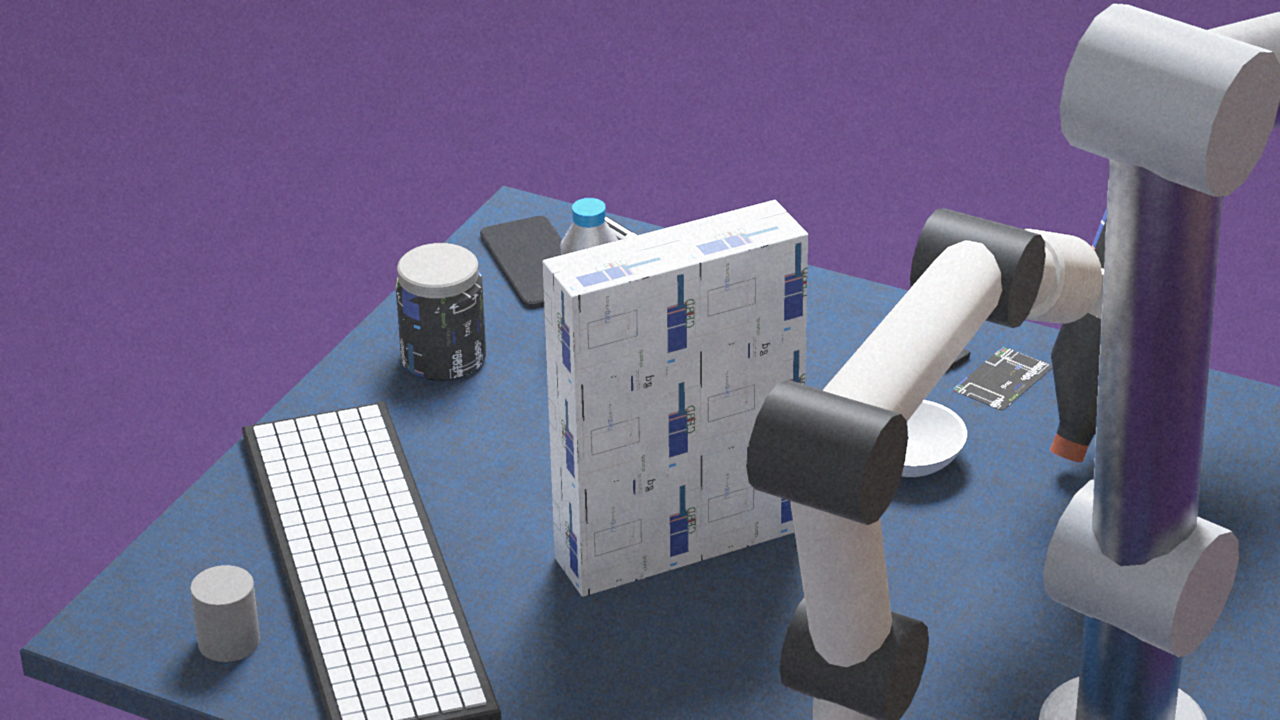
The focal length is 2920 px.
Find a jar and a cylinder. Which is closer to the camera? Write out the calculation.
Jar: pixel (440, 312), depth: about 261.5 cm
Cylinder: pixel (225, 613), depth: about 231.8 cm
Depths: 231.8 < 261.5
Closer: cylinder
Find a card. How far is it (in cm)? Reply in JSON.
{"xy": [1002, 378], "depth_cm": 265.2}
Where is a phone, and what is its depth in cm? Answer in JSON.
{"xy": [523, 254], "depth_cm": 282.2}
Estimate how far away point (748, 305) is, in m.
2.32
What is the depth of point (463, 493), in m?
2.52
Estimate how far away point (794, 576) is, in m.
2.42
